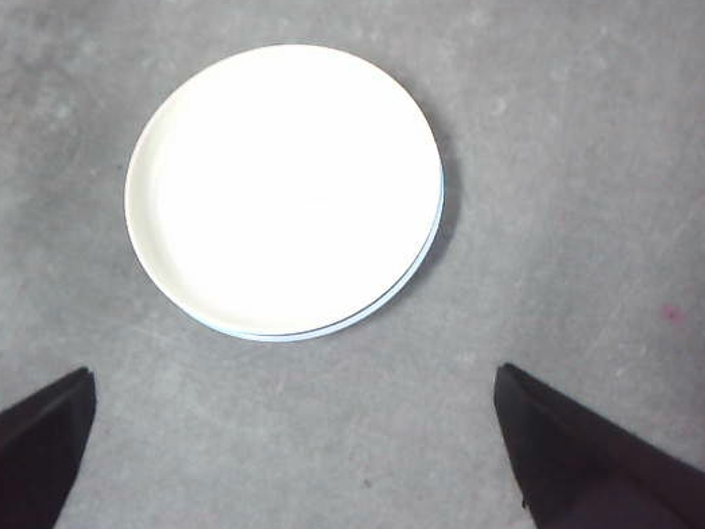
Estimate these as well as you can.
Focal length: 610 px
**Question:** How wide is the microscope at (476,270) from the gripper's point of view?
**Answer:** not in frame

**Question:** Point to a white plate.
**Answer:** (285,188)

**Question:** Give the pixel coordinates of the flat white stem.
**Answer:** flat white stem not found

